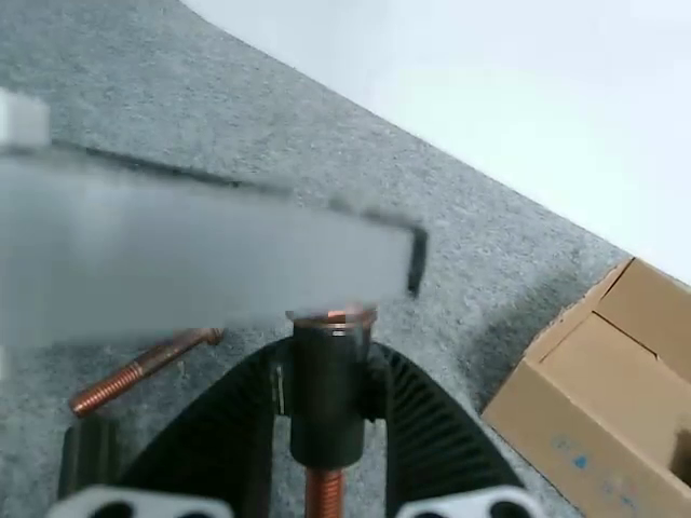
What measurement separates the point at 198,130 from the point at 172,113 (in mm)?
33

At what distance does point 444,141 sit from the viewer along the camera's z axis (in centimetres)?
50.1

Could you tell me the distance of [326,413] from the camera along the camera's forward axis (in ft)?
0.369

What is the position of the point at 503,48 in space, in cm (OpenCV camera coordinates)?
(12.9, -18.9, 43.6)

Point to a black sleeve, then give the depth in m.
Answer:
(324, 405), 0.112 m

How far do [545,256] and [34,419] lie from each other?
35.2 cm

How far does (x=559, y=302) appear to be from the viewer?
0.352 m

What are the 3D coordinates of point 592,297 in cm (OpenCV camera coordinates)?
(14.0, 2.3, 29.4)

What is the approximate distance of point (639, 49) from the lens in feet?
1.246

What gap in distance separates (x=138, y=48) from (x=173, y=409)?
0.441 m

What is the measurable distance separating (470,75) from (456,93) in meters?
0.021

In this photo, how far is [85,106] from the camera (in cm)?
39.4

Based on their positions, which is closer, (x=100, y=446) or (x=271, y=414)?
(x=271, y=414)

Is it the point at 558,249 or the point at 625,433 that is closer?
the point at 625,433

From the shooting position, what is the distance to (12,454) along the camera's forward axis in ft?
0.597

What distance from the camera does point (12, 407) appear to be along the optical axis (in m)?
0.195

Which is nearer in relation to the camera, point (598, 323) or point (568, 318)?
point (568, 318)

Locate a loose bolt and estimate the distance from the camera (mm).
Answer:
[140, 372], 215 mm

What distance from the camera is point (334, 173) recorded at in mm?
411
